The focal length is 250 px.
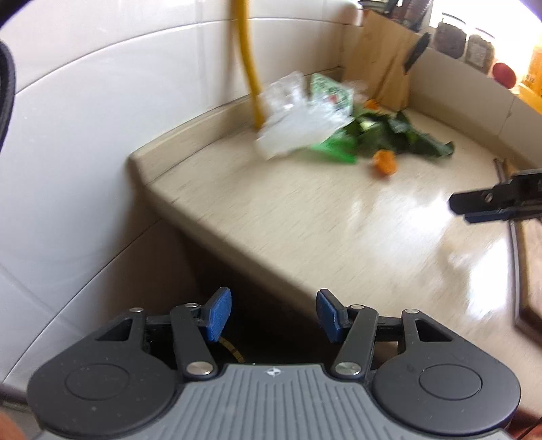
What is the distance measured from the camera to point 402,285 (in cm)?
19.7

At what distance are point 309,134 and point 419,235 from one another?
168mm

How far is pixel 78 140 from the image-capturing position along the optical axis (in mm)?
177

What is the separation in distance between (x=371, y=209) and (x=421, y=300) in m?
0.109

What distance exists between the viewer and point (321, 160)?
0.301 meters

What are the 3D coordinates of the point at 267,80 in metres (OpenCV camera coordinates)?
(-0.014, -0.262, 0.368)

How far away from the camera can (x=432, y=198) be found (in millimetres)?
279

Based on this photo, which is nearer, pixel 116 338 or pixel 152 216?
pixel 116 338

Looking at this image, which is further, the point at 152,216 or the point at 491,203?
the point at 152,216

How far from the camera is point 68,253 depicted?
218 millimetres

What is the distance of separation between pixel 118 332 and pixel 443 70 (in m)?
0.691

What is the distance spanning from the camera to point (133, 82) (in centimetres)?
19.6

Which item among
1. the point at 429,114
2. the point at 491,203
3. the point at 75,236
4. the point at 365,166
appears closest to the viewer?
the point at 491,203

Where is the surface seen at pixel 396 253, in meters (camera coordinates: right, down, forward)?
(0.114, 0.017, 0.218)

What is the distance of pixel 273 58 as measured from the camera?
0.348 m

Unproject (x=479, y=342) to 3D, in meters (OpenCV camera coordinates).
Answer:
(0.196, 0.102, 0.167)

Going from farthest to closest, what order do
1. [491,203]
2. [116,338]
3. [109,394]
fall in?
1. [491,203]
2. [116,338]
3. [109,394]

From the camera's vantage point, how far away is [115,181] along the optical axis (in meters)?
0.240

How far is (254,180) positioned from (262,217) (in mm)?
55

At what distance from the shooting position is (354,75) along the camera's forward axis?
1.551ft

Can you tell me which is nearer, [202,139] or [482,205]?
[482,205]

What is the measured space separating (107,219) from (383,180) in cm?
33.8

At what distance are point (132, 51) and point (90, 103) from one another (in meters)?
0.067
